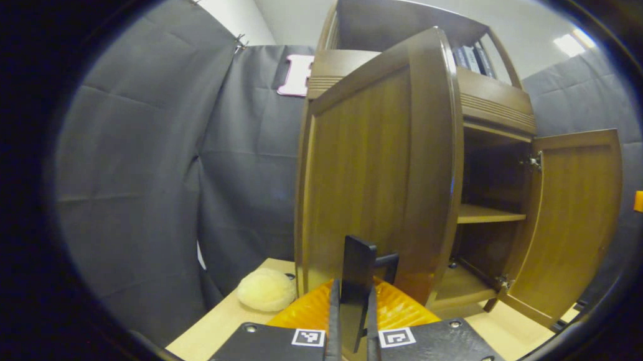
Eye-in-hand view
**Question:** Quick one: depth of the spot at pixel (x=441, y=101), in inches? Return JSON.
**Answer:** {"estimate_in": 4}

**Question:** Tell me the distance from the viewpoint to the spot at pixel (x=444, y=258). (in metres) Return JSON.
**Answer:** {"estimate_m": 0.10}

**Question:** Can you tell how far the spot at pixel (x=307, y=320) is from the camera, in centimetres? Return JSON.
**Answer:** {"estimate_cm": 8}

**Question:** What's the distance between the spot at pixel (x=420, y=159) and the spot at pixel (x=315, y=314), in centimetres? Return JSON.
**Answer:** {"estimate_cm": 12}

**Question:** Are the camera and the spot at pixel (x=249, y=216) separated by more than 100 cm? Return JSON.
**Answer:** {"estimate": false}

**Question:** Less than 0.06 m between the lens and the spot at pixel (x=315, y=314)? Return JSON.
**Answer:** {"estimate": false}

